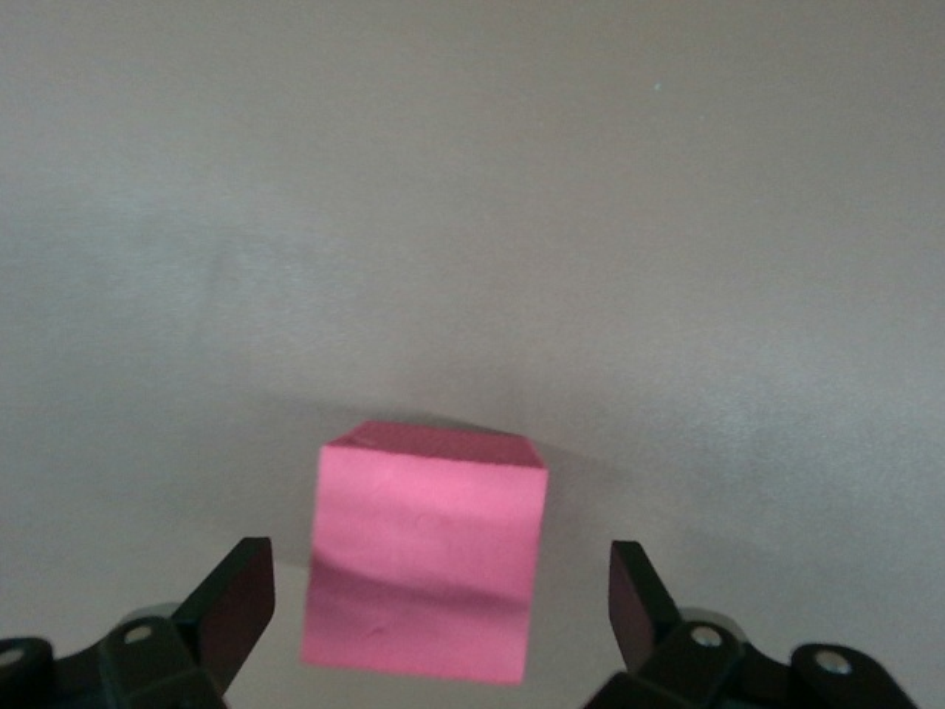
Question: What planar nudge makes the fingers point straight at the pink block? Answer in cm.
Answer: left 0.2 / up 2.0

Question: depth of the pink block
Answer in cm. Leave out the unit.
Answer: 15.0

